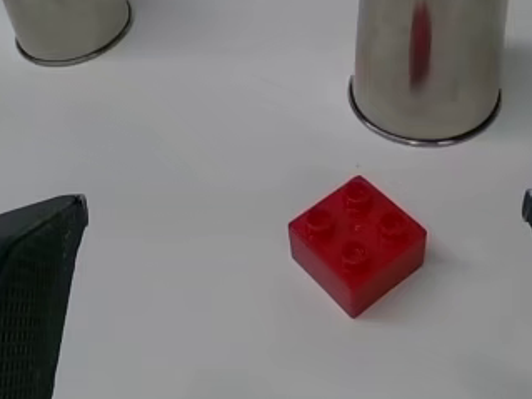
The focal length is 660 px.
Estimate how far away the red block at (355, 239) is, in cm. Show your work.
Real size ≈ 3.4 cm
Opposite edges: (319, 202), (398, 283)
Size in pixels = √((398 - 319)² + (283 - 202)²) = 113 px
Distance = focal length × real size / size in pixels = 660 × 3.4 / 113 = 19.9 cm
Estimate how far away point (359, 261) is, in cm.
18.8
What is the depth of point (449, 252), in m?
0.21
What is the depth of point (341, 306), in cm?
20.2
